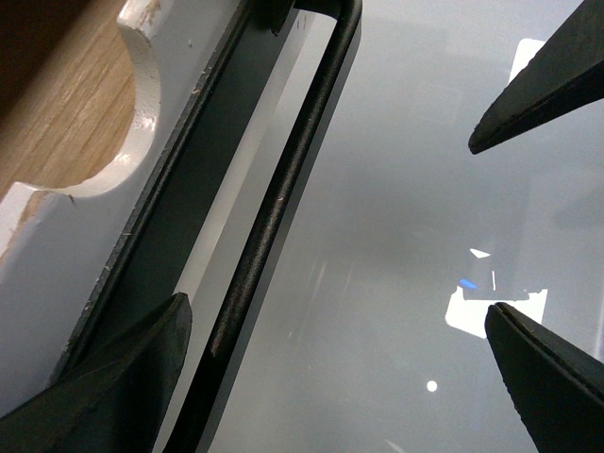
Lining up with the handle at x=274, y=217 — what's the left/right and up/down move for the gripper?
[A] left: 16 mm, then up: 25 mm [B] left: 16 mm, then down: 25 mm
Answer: [A] left: 16 mm, then up: 25 mm
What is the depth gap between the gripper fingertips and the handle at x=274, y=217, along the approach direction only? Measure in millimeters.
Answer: 7 mm
